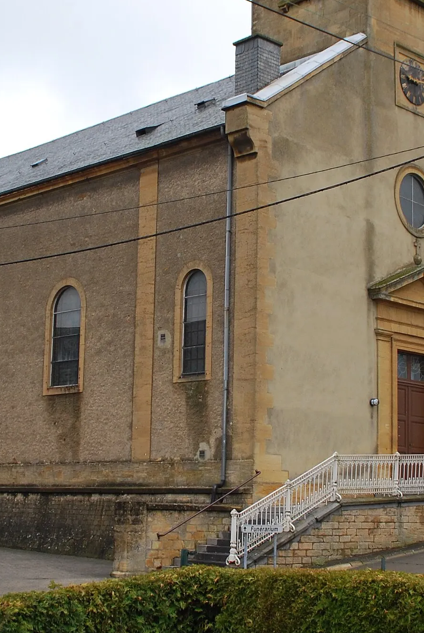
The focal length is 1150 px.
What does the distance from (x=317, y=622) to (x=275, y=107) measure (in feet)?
48.2

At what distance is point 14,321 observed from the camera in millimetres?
28474

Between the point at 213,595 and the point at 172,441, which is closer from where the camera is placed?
the point at 213,595

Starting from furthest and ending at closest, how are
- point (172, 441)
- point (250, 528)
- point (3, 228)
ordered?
point (3, 228) > point (172, 441) > point (250, 528)

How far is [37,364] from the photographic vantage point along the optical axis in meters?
27.4

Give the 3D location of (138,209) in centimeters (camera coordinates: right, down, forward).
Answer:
(-163, -236, 2538)

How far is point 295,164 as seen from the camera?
75.2 ft

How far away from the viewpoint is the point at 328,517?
66.5 feet

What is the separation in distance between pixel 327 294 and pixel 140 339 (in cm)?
414

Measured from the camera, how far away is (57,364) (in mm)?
27098

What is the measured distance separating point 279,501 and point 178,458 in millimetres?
3421

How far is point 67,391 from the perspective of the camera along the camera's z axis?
26.4 m

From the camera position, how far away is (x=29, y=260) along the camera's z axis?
93.2 feet

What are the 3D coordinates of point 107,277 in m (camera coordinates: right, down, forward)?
(-2.35, -0.88, 25.92)

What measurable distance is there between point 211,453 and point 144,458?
2050 millimetres

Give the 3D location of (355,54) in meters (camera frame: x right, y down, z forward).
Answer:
(3.13, -5.71, 25.01)

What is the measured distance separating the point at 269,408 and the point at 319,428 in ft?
5.09

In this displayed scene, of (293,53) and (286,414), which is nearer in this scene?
(286,414)

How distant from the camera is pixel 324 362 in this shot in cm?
2296

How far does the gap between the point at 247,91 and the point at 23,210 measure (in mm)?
7363

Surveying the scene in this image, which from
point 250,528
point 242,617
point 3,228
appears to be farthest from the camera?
point 3,228

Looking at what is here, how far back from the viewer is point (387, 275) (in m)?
24.9

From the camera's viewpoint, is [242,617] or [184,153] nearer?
[242,617]
